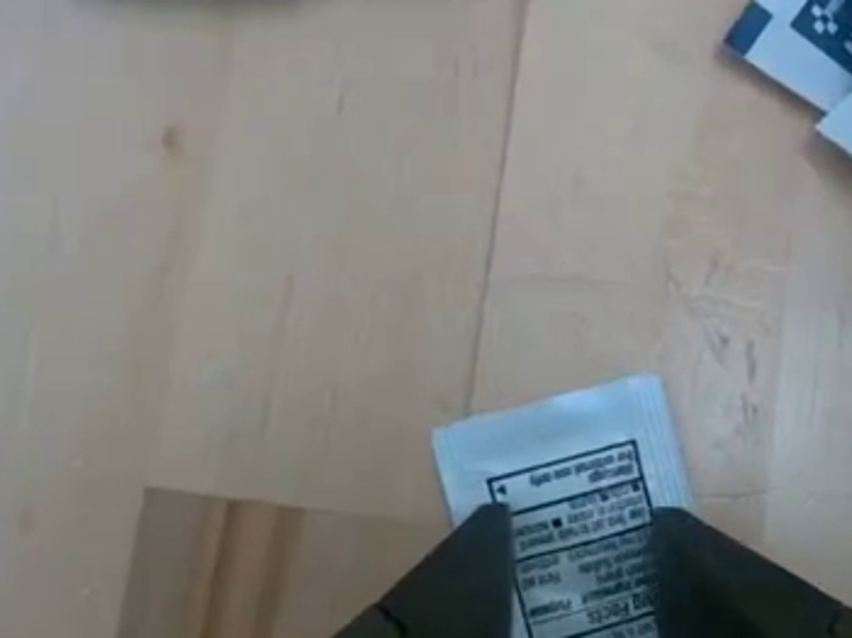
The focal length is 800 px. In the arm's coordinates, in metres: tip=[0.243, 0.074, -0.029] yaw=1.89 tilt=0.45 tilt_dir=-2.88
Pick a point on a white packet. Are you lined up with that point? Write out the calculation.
White packet: pixel (568, 459)
Going straight down, the gripper lands at: (581, 530)
Offset right in the image ≈ -0.002 m
Offset up in the image ≈ 0.010 m
Image right, in the arm's axes = (cos(yaw), sin(yaw)) = (cos(1.89), sin(1.89)) = (-0.314, 0.949)
Image up, in the arm's axes = (-sin(yaw), cos(yaw)) = (-0.949, -0.314)
Move = offset right * image right + offset up * image up = -0.002 * (-0.314, 0.949) + 0.010 * (-0.949, -0.314) = (-0.009, -0.005) m
New position = tip + move = (0.243, 0.074) + (-0.009, -0.005) = (0.234, 0.069) m
Distance to move = sqrt((-0.009)^2 + (-0.005)^2) = 0.010 m
Lined up (within 0.02 m)? 0.010 < 0.02, so yes
